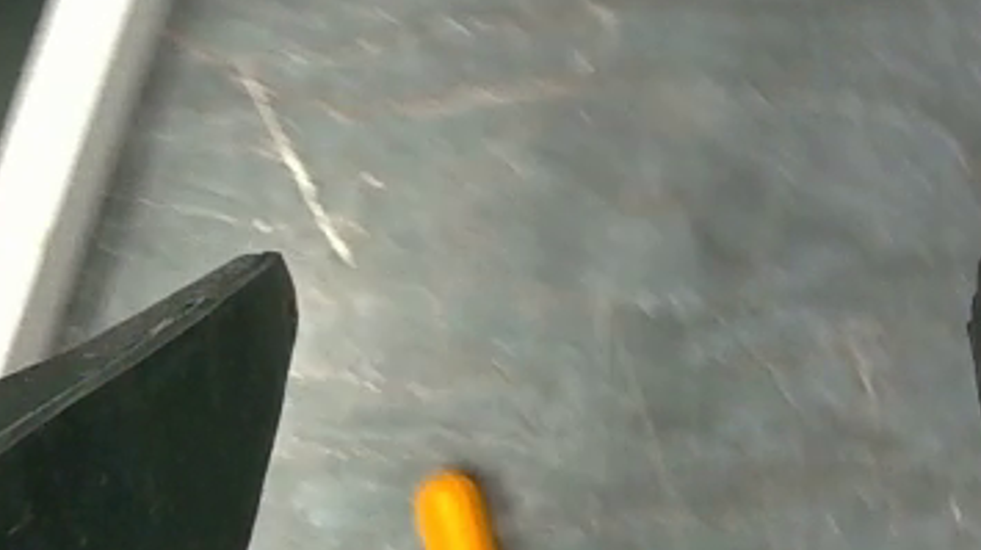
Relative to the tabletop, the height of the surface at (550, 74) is 0 millimetres.
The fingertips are 178 millimetres off the tabletop.
